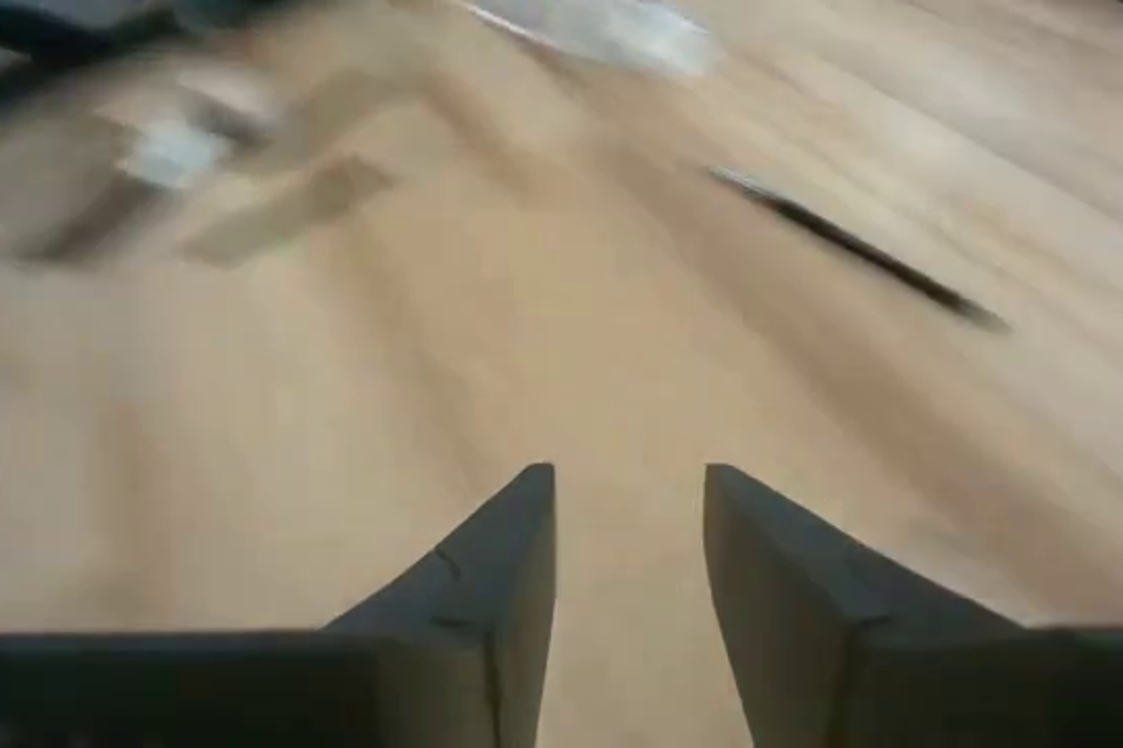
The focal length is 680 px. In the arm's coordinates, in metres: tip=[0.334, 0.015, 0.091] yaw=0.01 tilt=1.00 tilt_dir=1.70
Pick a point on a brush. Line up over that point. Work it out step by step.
Brush: at (857, 246)
Where the gripper would land: (674, 657)
Gap right in the picture ≈ 0.089 m
Gap up in the picture ≈ 0.155 m
Picture right, in the arm's axes = (cos(yaw), sin(yaw)) = (cos(0.01), sin(0.01)) = (1.000, 0.010)
Picture up, in the arm's axes = (-sin(yaw), cos(yaw)) = (-0.010, 1.000)
Move = gap right × picture right + gap up × picture up = 0.089 × (1.000, 0.010) + 0.155 × (-0.010, 1.000) = (0.087, 0.156) m
New position = tip + move = (0.334, 0.015) + (0.087, 0.156) = (0.421, 0.171) m
Length of the move = √(0.087² + 0.156²) = 0.179 m
Lined up before moving (within 0.02 m)? 0.179 ≥ 0.02, so no
